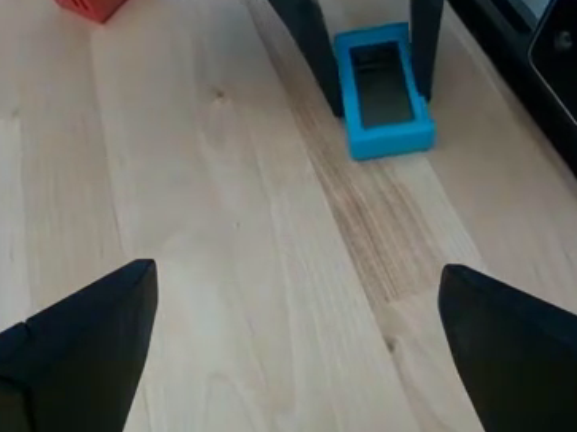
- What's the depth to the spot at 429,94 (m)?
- roughly 0.23m
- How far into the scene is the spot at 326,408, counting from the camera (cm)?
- roughly 19cm
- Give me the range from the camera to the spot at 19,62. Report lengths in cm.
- roughly 30cm
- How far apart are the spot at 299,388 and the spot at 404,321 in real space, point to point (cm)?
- roughly 5cm
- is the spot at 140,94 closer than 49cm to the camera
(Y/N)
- Y
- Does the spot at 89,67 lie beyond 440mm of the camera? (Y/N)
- N
